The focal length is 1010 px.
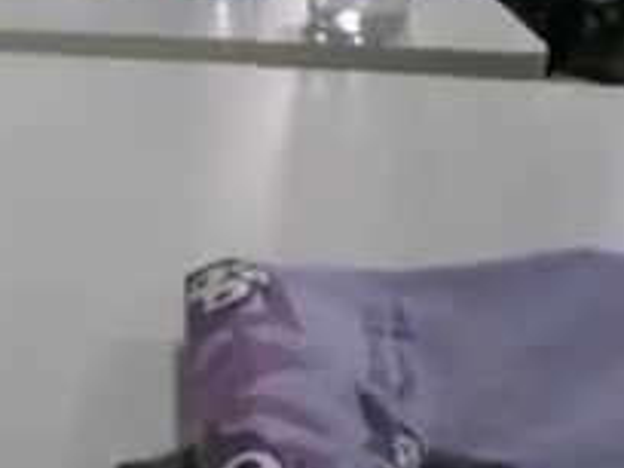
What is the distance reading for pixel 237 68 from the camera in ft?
1.821

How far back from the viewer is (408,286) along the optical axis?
29.8cm

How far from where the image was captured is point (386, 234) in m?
0.366

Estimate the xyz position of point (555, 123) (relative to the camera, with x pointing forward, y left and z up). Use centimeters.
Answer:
(49.7, -11.7, 5.3)

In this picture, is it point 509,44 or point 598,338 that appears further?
point 509,44

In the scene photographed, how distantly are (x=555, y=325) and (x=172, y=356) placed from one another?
10.9cm

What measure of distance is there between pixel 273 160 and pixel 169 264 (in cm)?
11.1

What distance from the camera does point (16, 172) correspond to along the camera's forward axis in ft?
1.303

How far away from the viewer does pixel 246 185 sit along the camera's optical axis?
402 millimetres

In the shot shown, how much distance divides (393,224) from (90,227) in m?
0.110

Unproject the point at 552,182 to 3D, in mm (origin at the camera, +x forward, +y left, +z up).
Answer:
(426, -99, 22)

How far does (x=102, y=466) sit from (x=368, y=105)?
1.003 ft

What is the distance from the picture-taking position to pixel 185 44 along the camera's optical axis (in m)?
0.614

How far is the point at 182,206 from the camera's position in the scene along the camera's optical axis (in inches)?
14.90

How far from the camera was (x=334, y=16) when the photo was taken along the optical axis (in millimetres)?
648

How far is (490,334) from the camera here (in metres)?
0.290

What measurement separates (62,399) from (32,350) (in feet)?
0.088

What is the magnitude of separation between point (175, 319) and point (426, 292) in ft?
0.245

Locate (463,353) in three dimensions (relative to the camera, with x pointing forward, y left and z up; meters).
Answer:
(0.287, -0.042, -0.034)
